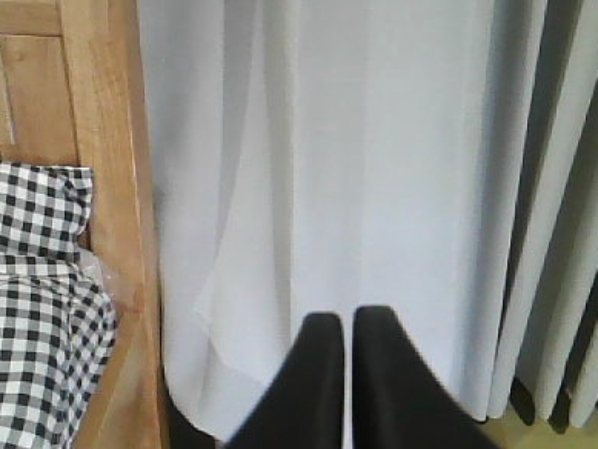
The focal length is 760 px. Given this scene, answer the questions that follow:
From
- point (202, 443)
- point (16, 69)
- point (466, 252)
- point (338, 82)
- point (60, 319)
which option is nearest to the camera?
point (60, 319)

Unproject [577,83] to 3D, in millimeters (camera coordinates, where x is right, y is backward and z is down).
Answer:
(365, -975, -184)

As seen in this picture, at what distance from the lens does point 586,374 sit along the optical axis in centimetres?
123.5

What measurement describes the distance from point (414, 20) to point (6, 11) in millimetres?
430

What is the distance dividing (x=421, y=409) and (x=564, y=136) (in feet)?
3.282

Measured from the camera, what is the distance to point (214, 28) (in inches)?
35.35

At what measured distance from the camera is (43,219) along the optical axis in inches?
32.95

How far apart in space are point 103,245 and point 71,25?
259 millimetres

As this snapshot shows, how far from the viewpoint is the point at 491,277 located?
1.135 meters

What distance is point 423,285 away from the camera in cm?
100.2

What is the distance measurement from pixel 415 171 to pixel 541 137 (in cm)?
22.8

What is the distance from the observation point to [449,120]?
90.2 centimetres

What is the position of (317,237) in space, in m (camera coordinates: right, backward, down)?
(0.023, -0.942, 0.017)

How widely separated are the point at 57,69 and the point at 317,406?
0.770 metres

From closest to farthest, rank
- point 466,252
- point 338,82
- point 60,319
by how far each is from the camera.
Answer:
1. point 60,319
2. point 338,82
3. point 466,252

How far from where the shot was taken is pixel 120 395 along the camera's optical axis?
0.871 metres

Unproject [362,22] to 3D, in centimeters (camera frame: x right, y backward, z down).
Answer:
(7.2, -85.8, -23.2)

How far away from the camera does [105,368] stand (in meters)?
0.849

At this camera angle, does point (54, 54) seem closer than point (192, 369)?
Yes

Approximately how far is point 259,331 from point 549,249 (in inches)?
18.98

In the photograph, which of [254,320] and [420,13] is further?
[254,320]

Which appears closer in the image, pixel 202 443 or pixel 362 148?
pixel 362 148

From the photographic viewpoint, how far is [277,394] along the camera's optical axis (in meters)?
0.093
